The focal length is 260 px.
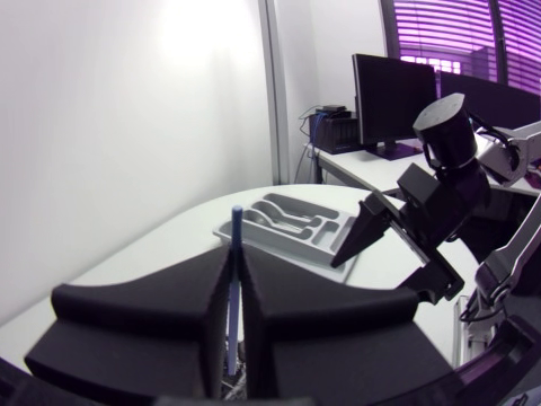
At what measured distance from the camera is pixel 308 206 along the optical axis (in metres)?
0.803

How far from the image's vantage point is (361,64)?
1045 mm

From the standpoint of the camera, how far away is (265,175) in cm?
140.9

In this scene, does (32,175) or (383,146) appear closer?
(32,175)

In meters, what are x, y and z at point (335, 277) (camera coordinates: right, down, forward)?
(0.152, 0.173, 0.561)

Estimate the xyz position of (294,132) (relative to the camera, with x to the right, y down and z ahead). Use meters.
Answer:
(0.161, -0.444, 1.578)

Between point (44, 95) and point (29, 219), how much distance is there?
12.27 inches

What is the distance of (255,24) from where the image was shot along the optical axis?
1.086 meters

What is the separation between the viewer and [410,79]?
116.0 centimetres

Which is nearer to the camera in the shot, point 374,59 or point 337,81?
point 374,59

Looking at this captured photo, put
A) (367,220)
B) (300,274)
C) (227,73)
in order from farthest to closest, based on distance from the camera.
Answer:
(227,73) > (367,220) > (300,274)

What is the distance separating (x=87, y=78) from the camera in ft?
1.581

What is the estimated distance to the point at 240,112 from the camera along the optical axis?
112.0cm

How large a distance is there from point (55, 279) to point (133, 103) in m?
0.568

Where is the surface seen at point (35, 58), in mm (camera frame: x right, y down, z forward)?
(-539, -335, 328)

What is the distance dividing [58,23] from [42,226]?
1.739 ft

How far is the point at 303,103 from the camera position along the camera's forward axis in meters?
1.806

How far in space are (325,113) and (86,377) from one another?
4.918 ft

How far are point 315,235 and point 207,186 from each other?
0.542 metres

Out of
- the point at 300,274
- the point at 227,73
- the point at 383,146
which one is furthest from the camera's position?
the point at 383,146

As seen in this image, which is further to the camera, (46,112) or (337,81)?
(337,81)

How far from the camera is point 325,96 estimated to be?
2.083m

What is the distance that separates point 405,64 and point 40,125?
5.232 ft
